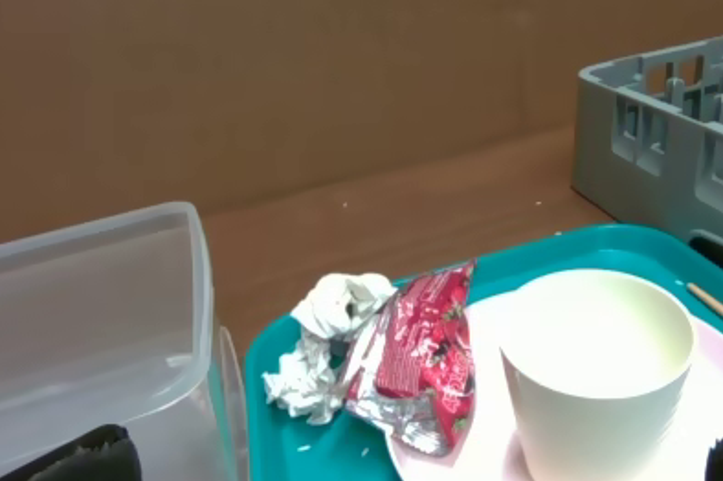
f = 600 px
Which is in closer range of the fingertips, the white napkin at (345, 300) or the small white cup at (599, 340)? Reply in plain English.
The small white cup, it's closer.
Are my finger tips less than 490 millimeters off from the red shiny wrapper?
yes
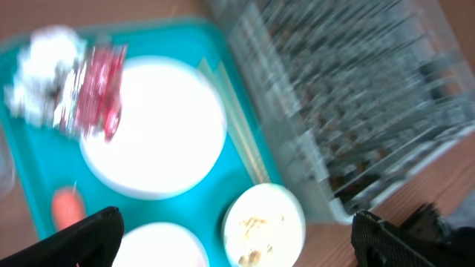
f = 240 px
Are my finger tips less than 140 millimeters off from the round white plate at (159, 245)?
no
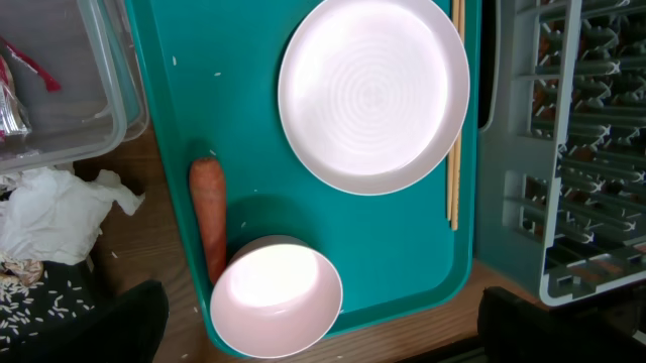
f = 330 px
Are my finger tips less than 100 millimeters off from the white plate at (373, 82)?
no
